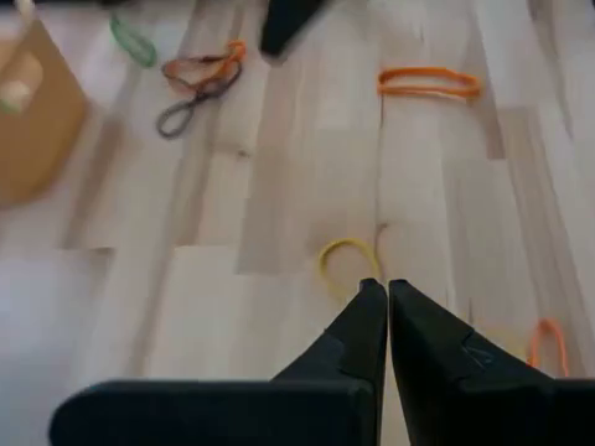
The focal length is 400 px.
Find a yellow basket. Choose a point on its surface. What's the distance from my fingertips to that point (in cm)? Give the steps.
Where the fingertips would meet: pixel (387, 296), depth ≈ 11.0 cm
Yellow basket: pixel (17, 98), depth ≈ 26.4 cm
Ahead = object depth − fingertip depth = 26.4 − 11.0 = 15.4 cm
Right of the fingertips ≈ -23.1 cm
Down from the fingertips ≈ -10.4 cm
Distance = √(ahead² + right² + down²) = √(15.4² + (-23.1)² + (-10.4)²) = 29.6 cm
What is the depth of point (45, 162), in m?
0.29
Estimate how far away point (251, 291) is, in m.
0.24
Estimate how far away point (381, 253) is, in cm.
24.8
